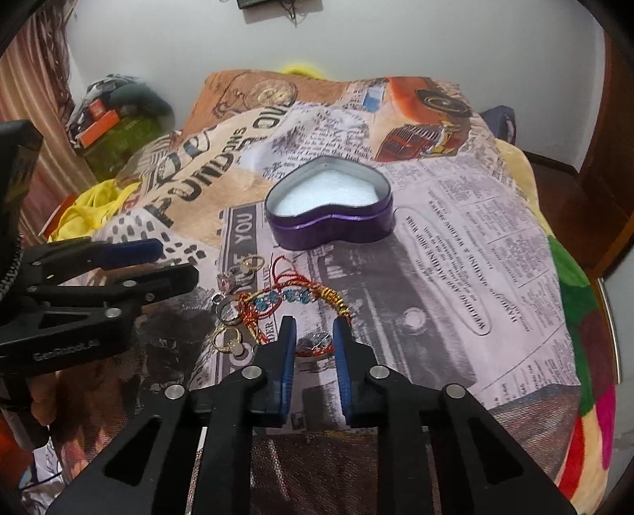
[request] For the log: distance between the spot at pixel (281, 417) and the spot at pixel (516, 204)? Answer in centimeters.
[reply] roughly 27.8 centimeters
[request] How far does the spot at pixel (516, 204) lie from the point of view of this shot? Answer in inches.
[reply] roughly 7.7 inches
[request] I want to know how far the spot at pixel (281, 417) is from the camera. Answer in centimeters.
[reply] roughly 6.2 centimeters
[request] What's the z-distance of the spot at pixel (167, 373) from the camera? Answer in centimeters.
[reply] roughly 11.9 centimeters
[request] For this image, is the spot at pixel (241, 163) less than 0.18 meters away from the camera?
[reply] no
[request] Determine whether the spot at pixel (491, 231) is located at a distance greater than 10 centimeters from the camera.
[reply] yes
